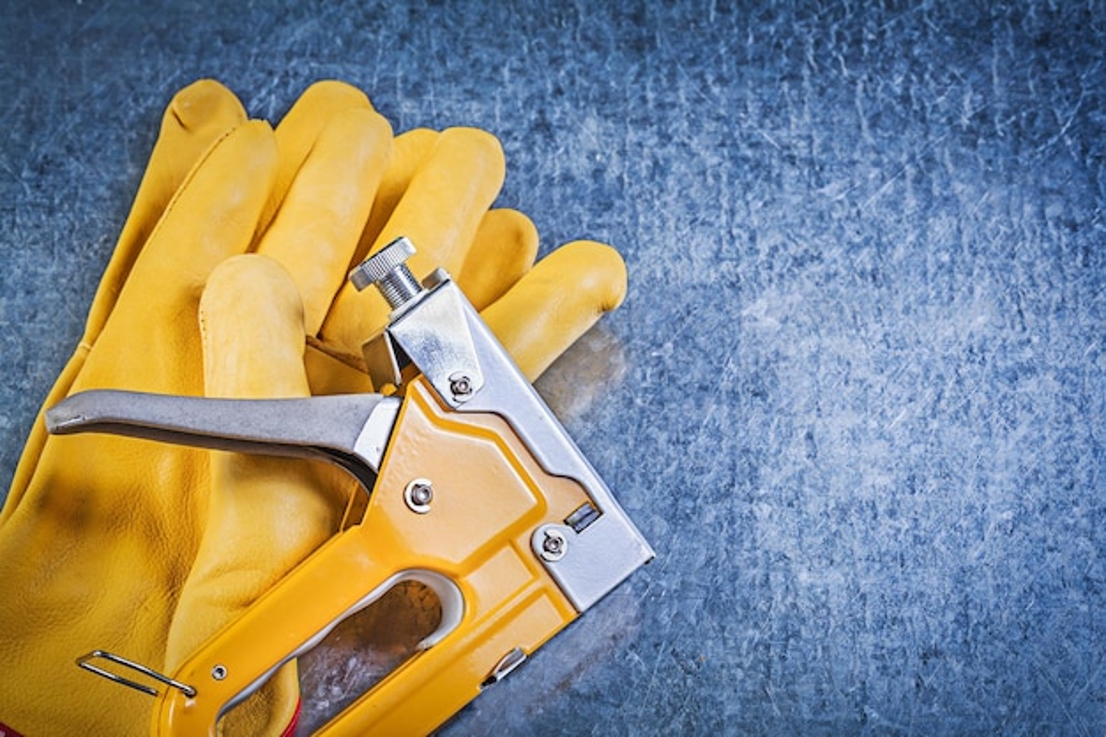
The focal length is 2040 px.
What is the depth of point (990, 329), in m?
0.708
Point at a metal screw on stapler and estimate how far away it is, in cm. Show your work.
Position in the image: (389, 273)
Endpoints: (364, 260), (424, 290)
Size in pixels = sqrt((424 - 364)**2 + (290 - 260)**2) = 67 px
Actual size ~ 2.0 cm
Depth = focal length * actual size / size in pixels = 2040 * 2.0 / 67 = 60.9 cm
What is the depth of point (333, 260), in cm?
66.4
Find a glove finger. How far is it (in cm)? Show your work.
Position in the image: (184, 269)
Endpoints: (113, 386), (262, 124)
Size in pixels = sqrt((262 - 113)**2 + (386 - 124)**2) = 301 px
Actual size ~ 9.7 cm
Depth = focal length * actual size / size in pixels = 2040 * 9.7 / 301 = 65.7 cm
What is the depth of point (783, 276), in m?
0.714
